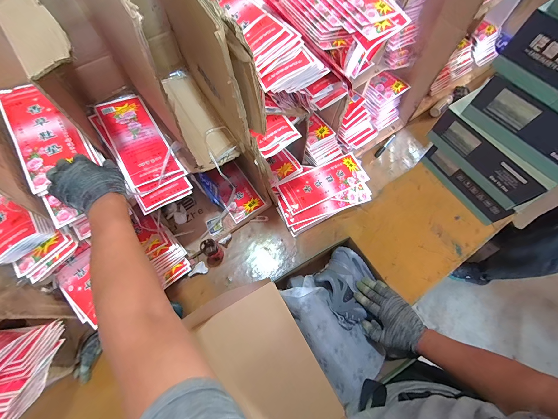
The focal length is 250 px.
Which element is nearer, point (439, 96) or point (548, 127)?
point (548, 127)

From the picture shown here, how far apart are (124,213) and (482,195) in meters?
0.973

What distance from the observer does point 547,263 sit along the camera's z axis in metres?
1.128

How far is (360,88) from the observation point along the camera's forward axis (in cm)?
89.7

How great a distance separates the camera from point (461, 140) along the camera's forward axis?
0.732 meters

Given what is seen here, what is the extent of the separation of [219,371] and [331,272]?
1.193 ft

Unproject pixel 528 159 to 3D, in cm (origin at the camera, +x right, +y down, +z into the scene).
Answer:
(62.2, -12.5, 62.1)

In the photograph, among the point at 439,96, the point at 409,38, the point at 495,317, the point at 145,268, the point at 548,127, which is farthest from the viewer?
the point at 495,317

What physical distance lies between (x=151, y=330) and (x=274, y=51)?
0.557 meters

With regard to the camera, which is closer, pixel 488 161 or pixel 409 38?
pixel 488 161

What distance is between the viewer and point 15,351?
50.6 cm

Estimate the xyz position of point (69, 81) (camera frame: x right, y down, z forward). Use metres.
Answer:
(-0.540, -0.330, 0.642)

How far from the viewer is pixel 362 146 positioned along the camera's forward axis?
0.929 meters

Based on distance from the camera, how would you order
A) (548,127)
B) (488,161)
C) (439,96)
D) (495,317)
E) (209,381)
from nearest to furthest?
1. (209,381)
2. (548,127)
3. (488,161)
4. (439,96)
5. (495,317)

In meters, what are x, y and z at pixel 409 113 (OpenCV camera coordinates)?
(0.509, -0.375, 0.970)

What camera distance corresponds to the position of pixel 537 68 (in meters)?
0.520

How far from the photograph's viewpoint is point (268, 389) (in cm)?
56.8

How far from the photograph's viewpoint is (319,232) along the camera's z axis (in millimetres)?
849

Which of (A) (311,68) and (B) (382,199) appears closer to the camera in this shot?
(A) (311,68)

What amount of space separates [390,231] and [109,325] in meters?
0.810

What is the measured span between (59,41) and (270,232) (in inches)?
25.49

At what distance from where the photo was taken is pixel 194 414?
209 mm

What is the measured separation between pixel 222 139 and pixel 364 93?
54.9 cm
